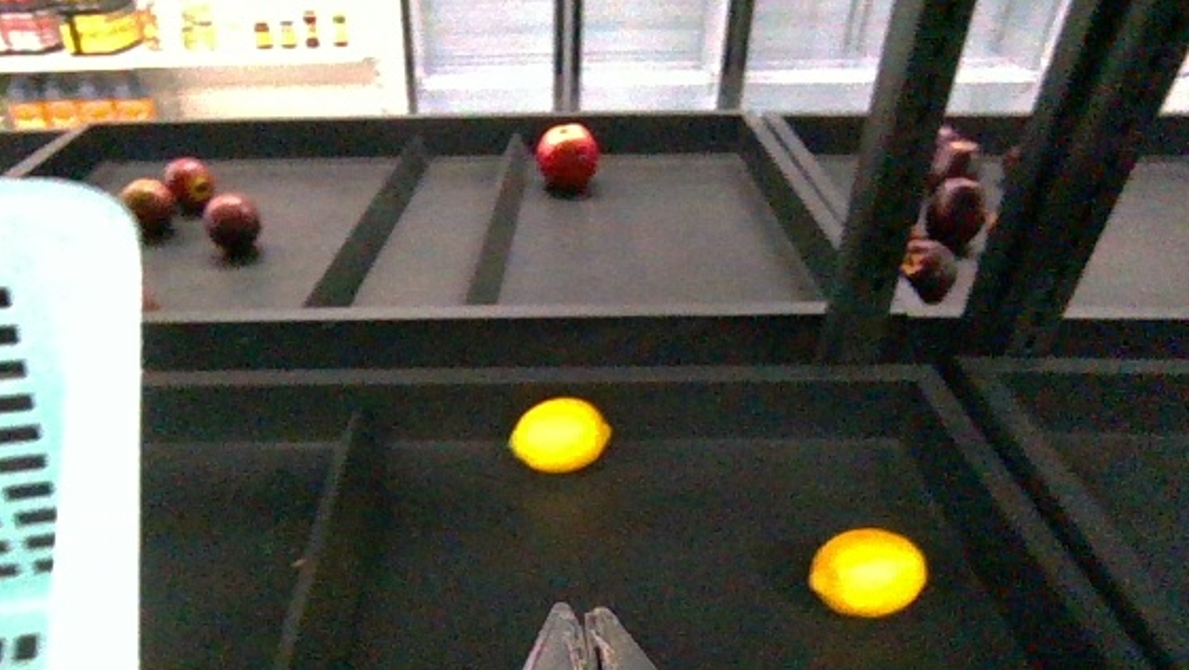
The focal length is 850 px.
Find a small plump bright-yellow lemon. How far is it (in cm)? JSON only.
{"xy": [865, 571], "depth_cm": 61.3}
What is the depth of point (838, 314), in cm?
80.6
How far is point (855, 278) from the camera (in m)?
0.78
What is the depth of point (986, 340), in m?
0.81
